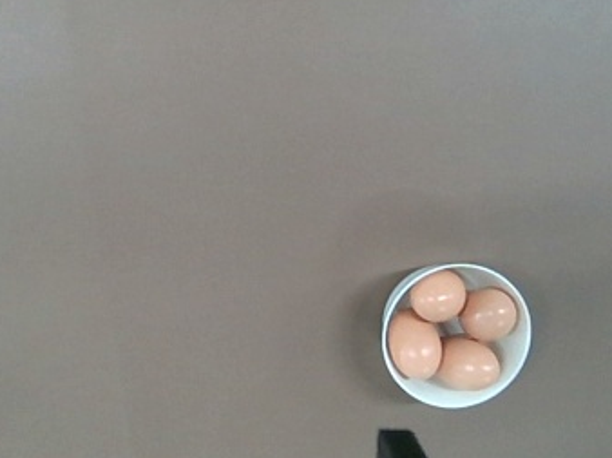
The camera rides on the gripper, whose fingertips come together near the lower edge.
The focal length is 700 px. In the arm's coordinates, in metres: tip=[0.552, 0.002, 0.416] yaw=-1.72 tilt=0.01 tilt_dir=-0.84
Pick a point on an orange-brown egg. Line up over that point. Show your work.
Orange-brown egg: at (413, 339)
Spot straight below the gripper: (202, 206)
Offset right in the image ≈ 0.164 m
Offset up in the image ≈ -0.101 m
Image right, in the arm's axes = (cos(yaw), sin(yaw)) = (cos(-1.72), sin(-1.72)) = (-0.149, -0.989)
Image up, in the arm's axes = (-sin(yaw), cos(yaw)) = (0.989, -0.149)
Move = offset right × image right + offset up × image up = 0.164 × (-0.149, -0.989) + (-0.101) × (0.989, -0.149) = (-0.124, -0.147) m
Goal = tip + move = (0.552, 0.002) + (-0.124, -0.147) = (0.428, -0.145) m
Length of the move = √((-0.124)² + (-0.147)²) = 0.192 m
Lined up to begin with (within 0.02 m)? 0.192 ≥ 0.02, so no
